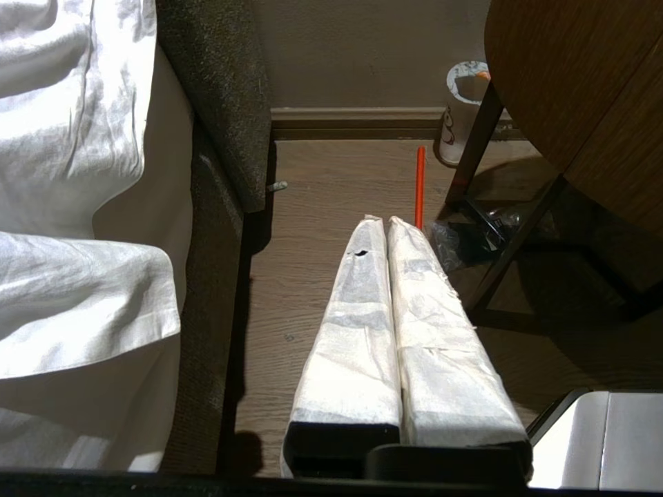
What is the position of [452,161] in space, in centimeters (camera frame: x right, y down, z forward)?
(23.9, -17.2, 87.3)

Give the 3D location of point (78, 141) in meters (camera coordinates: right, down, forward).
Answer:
(-0.131, -0.056, 0.234)

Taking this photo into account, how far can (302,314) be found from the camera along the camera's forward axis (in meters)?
0.758

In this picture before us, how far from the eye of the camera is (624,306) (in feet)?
2.331

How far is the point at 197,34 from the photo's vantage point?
41.3 centimetres

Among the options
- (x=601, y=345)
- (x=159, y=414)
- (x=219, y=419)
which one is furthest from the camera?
(x=601, y=345)

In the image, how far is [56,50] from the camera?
0.244 meters

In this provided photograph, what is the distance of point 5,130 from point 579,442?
0.501 m

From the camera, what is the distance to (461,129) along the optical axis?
78.7 cm

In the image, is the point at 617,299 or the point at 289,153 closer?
the point at 617,299

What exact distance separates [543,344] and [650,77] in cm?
55.5

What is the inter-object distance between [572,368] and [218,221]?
0.582 meters

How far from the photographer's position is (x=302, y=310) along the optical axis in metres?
0.760

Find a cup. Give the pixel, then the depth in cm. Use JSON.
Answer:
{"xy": [463, 110], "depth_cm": 74.4}

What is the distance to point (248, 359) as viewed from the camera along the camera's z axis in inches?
28.48

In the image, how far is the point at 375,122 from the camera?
2.920ft

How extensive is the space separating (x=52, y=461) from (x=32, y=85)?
205mm

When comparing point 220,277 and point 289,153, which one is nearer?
point 220,277
